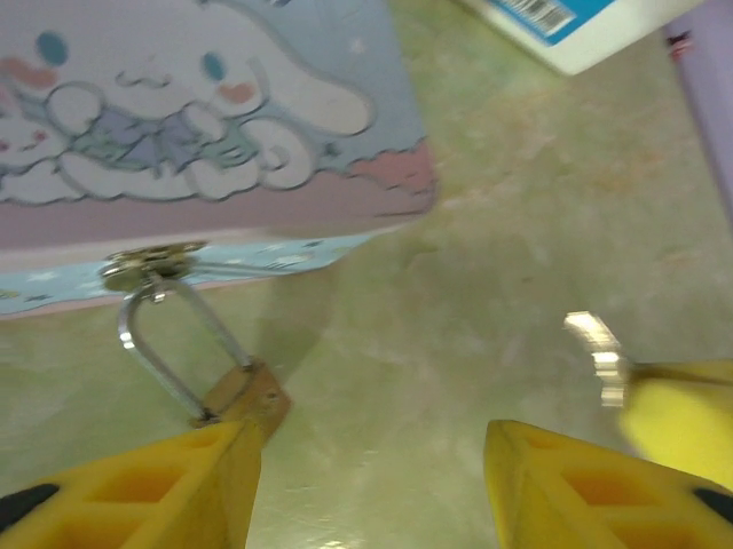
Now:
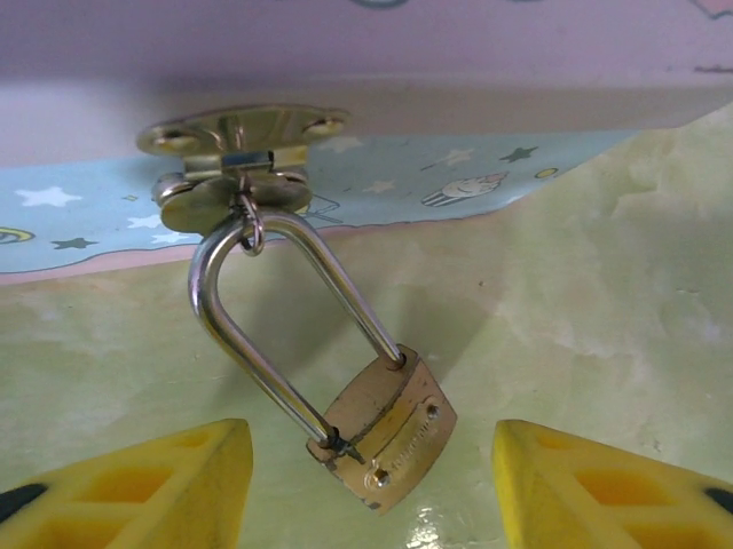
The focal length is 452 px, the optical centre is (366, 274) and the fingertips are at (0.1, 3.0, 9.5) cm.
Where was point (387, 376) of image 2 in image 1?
[241, 375]
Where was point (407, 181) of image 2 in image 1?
[249, 258]
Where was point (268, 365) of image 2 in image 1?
[168, 373]
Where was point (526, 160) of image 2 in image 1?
[320, 246]
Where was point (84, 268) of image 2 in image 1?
[34, 312]
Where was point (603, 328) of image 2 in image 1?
[399, 344]
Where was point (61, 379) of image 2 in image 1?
[11, 388]
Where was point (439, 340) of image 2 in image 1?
[284, 354]
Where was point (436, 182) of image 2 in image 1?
[268, 258]
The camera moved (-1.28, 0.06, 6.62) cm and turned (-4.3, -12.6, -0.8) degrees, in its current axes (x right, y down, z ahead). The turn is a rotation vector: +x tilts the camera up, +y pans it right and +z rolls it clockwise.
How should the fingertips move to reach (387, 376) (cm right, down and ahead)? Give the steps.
Same point in image 1: (241, 375)
Lens distortion: small
Corrected for the turn = (241, 375) rotated by (4.3, 12.6, 0.8) degrees = (343, 336)
Parallax in x = 343 - 387 = -44 px
Pixels from centre = 343 - 366 = -23 px
Depth = (focal length * move right - pixels from centre * move ahead) / parallax = (452 * (-1.28) - (-23) * 6.62) / (-44) = (-578.56 - (-152.26)) / (-44) = -426.3 / (-44) = 9.7 cm
Right of the camera = (x - centre x) * depth / focal length = (387 - 366) * 9.7 / 452 = 0.5 cm
Down from the camera = (y - centre y) * depth / focal length = (376 - 274) * 9.7 / 452 = 2.2 cm
From the fingertips = (right, down, depth) - fingertips = (0.5, 2.2, 9.7) - (0.1, 3.0, 9.5) = (0.4, -0.8, 0.2) cm
Between the fingers? maybe
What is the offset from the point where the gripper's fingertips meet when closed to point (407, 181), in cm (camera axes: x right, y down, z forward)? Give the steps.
Same point in image 1: (249, 258)
Lens distortion: small
Corrected for the turn = (249, 258) rotated by (4.3, 12.6, 0.8) degrees = (351, 224)
Parallax in x = 351 - 407 = -56 px
Pixels from centre = 351 - 366 = -15 px
Depth = (focal length * move right - pixels from centre * move ahead) / parallax = (452 * (-1.28) - (-15) * 6.62) / (-56) = (-578.56 - (-99.3)) / (-56) = -479.26 / (-56) = 8.6 cm
Right of the camera = (x - centre x) * depth / focal length = (407 - 366) * 8.6 / 452 = 0.8 cm
Down from the camera = (y - centre y) * depth / focal length = (181 - 274) * 8.6 / 452 = -1.8 cm
From the fingertips = (right, down, depth) - fingertips = (0.8, -1.8, 8.6) - (0.1, 3.0, 9.5) = (0.7, -4.8, -0.9) cm
Between the fingers? no
